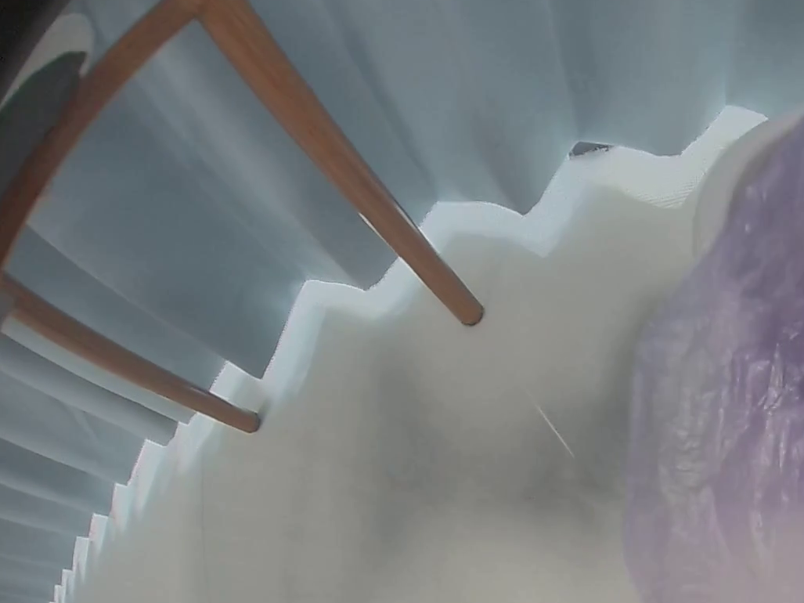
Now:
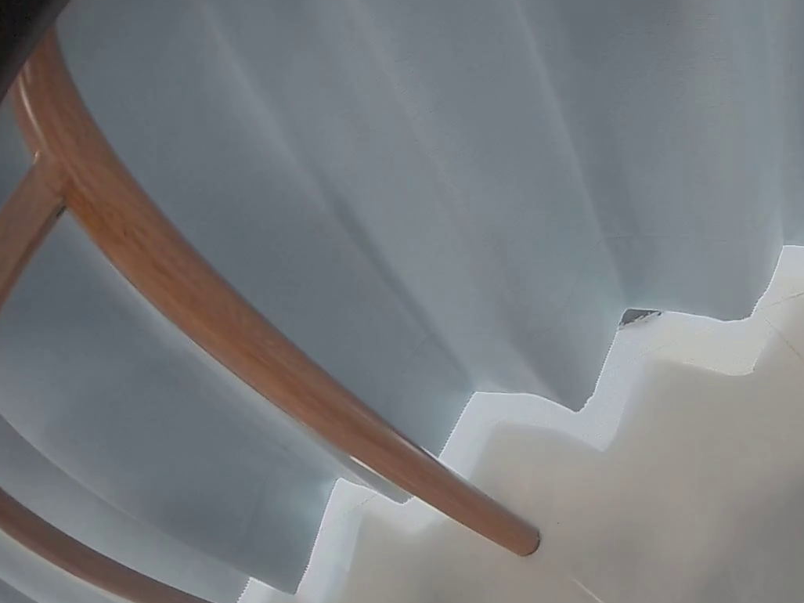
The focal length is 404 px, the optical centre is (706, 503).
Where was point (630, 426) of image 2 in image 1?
[567, 233]
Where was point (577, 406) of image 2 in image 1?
[525, 211]
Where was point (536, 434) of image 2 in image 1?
[488, 237]
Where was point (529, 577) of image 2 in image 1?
[470, 342]
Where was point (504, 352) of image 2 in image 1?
[471, 160]
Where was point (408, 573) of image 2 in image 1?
[366, 350]
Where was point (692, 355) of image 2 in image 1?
[629, 184]
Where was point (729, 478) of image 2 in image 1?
[640, 274]
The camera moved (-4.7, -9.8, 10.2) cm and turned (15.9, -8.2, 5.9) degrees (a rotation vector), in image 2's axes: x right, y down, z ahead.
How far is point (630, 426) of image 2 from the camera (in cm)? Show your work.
Same point in image 1: (567, 233)
Lens distortion: too large to triangulate
Estimated depth ≈ 38.8 cm
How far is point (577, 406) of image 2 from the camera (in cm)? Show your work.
Same point in image 1: (525, 211)
Lens distortion: too large to triangulate
Estimated depth ≈ 36.7 cm
